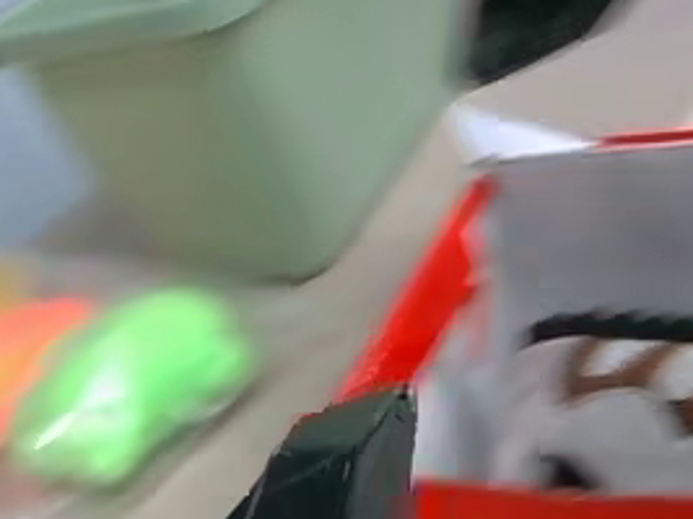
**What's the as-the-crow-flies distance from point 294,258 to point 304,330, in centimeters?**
4.6 centimeters

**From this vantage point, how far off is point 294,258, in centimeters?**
50.1 centimeters

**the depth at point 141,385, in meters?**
0.410 meters

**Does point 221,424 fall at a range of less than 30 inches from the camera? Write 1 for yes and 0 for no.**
1

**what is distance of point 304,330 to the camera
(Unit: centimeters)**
46.8 centimeters

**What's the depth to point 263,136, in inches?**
18.4 inches

